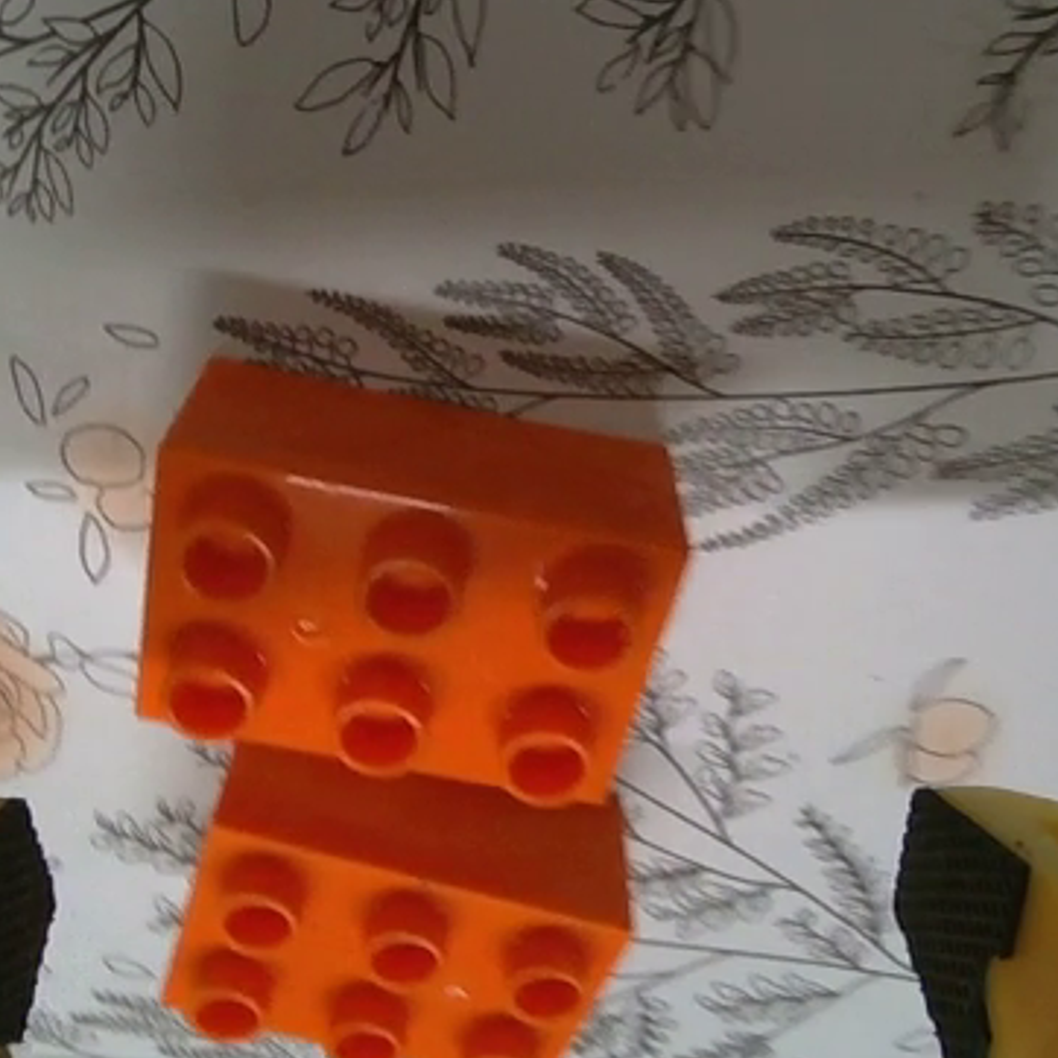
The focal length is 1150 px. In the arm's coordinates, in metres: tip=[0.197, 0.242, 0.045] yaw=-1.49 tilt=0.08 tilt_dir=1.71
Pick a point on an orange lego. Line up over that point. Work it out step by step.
Orange lego: pixel (404, 585)
Where the gripper would land: (486, 712)
Gap right in the image ≈ -0.008 m
Gap up in the image ≈ 0.015 m
Image right, in the arm's axes = (cos(yaw), sin(yaw)) = (cos(-1.49), sin(-1.49)) = (0.081, -0.997)
Image up, in the arm's axes = (-sin(yaw), cos(yaw)) = (0.997, 0.081)
Move = gap right × image right + gap up × image up = -0.008 × (0.081, -0.997) + 0.015 × (0.997, 0.081) = (0.014, 0.009) m
Goal = tip + move = (0.197, 0.242) + (0.014, 0.009) = (0.211, 0.251) m
Distance to move = √(0.014² + 0.009²) = 0.017 m
Already lined up (within 0.02 m)? 0.017 < 0.02, so yes
